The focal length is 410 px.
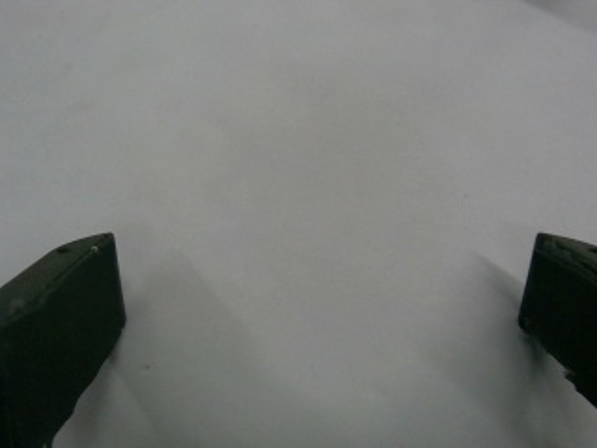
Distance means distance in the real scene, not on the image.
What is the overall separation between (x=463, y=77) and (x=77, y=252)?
0.121 metres

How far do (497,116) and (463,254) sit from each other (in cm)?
4.8

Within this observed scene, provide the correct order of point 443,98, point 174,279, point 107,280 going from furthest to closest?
point 443,98 > point 174,279 > point 107,280

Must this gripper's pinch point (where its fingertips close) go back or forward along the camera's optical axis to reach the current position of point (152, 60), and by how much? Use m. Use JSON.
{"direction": "forward", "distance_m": 0.018}

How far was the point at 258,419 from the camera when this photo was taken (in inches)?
3.43

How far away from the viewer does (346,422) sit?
8.7 centimetres

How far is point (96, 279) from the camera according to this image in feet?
0.242

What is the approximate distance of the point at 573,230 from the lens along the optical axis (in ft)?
0.355

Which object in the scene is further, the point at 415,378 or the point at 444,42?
the point at 444,42

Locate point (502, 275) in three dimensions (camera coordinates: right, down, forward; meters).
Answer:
(0.051, 0.013, 0.103)

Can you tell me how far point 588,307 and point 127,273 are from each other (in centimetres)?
9.7

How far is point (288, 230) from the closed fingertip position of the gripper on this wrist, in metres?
0.011

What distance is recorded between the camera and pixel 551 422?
8.5cm

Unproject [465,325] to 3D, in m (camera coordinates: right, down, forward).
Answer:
(0.039, 0.024, 0.097)

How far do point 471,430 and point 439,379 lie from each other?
0.011 m

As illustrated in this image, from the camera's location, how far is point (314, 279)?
0.101 metres

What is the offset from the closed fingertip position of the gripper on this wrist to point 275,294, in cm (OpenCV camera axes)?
(-1.1, 1.1, -1.4)

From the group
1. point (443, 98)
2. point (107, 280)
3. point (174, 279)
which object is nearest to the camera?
point (107, 280)

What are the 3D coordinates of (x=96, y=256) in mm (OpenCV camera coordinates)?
(-38, 6, 74)

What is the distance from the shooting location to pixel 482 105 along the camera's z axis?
12.6cm

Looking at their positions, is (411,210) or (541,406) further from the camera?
(411,210)

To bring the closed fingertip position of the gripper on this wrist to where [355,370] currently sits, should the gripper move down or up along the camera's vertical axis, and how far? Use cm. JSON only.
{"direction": "down", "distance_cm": 2.7}

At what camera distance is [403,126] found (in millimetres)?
122

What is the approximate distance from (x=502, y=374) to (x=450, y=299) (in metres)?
0.019

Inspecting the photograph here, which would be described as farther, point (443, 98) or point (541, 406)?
point (443, 98)

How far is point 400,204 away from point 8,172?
110 millimetres

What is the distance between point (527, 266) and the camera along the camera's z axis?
10.4 centimetres
